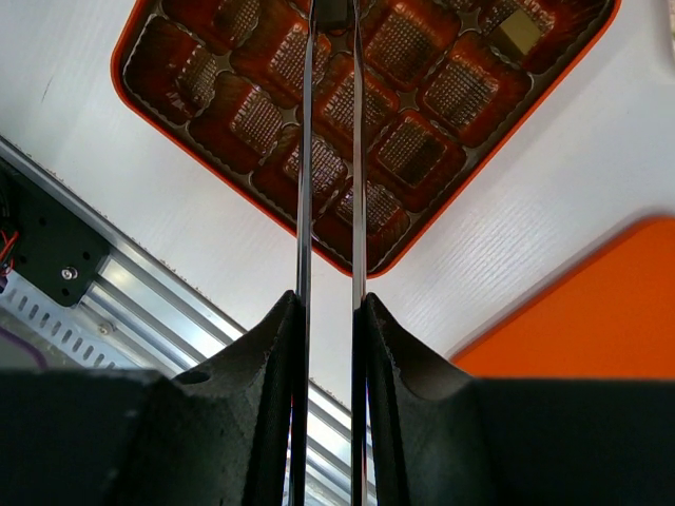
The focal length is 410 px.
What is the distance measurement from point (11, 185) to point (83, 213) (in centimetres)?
5.4

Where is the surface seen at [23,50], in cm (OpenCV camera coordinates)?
(-20.9, -13.4, 27.1)

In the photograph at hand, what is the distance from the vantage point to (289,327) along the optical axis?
107mm

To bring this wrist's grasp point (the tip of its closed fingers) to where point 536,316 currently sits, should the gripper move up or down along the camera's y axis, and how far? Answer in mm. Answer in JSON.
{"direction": "down", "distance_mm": 24}

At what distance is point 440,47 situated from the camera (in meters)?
0.223

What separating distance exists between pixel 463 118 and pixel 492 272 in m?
0.101

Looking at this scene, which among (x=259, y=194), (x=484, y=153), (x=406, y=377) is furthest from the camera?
(x=259, y=194)

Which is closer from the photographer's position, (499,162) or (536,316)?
(499,162)

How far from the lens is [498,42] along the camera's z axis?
0.210m

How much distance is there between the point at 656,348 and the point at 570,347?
5.3 centimetres

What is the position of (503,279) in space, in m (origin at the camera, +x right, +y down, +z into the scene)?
(0.108, 0.018, 0.270)

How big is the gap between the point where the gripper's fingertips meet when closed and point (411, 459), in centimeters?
9.7

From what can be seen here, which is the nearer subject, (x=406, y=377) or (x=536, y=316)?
(x=406, y=377)

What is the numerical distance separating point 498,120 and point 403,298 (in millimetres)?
133

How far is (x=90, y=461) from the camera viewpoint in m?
0.030

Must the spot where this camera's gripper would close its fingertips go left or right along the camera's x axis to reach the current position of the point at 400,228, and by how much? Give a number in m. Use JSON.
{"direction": "right", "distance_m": 0.037}

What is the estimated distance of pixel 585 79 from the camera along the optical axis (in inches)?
8.91

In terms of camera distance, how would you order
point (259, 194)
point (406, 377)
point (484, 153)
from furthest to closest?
point (259, 194), point (484, 153), point (406, 377)

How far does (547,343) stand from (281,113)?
8.98 inches

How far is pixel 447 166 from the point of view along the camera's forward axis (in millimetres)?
226

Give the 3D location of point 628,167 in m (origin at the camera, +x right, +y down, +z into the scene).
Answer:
(0.168, -0.050, 0.237)

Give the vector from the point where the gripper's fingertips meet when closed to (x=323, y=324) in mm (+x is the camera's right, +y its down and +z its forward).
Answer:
(-9, 34, 153)

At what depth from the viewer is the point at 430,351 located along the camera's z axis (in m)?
0.093

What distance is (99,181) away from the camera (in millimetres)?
293

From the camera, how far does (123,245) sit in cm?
30.7

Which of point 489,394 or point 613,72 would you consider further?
point 613,72

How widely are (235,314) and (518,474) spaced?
0.298 m
